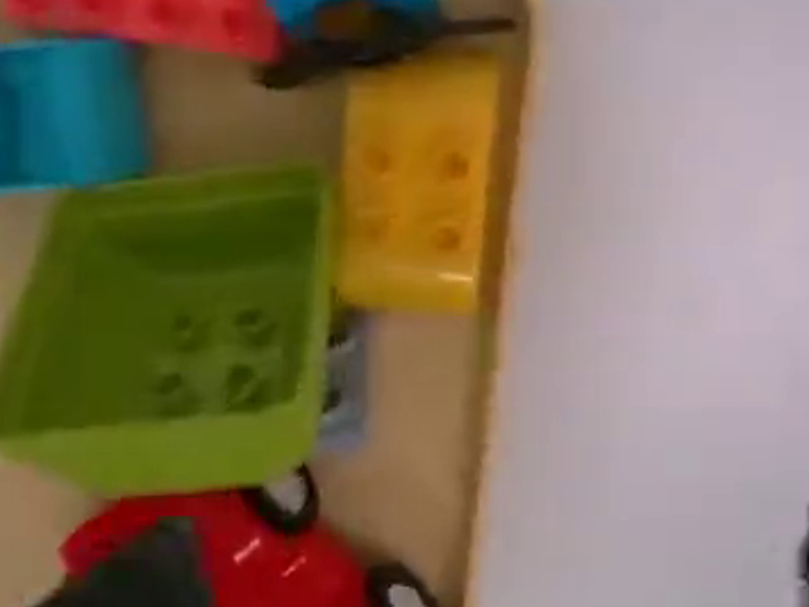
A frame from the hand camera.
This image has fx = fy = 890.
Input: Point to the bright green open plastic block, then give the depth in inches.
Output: (167, 326), 7.5 in
